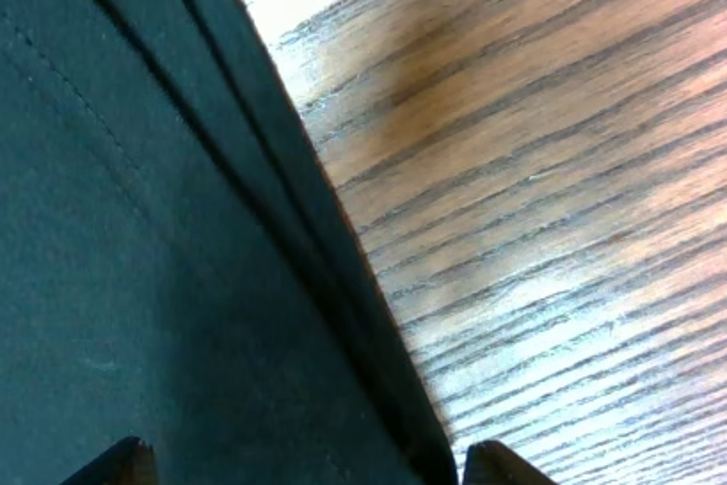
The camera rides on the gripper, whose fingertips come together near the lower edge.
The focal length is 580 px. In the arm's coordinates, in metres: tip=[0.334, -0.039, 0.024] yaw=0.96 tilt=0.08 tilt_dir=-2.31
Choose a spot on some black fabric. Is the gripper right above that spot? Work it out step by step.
Black fabric: pixel (57, 278)
Where the gripper would land: (320, 362)
Offset right in the picture: about -0.057 m
Offset up in the picture: about 0.016 m
Picture right, in the arm's axes = (cos(yaw), sin(yaw)) = (cos(0.96), sin(0.96)) = (0.574, 0.819)
Picture up, in the arm's axes = (-sin(yaw), cos(yaw)) = (-0.819, 0.574)
Move = offset right * picture right + offset up * picture up = -0.057 * (0.574, 0.819) + 0.016 * (-0.819, 0.574) = (-0.046, -0.037) m
Target = tip + move = (0.334, -0.039) + (-0.046, -0.037) = (0.288, -0.076) m
Length of the move = sqrt((-0.046)^2 + (-0.037)^2) = 0.059 m
Lined up (within 0.02 m)? 0.059 >= 0.02, so no
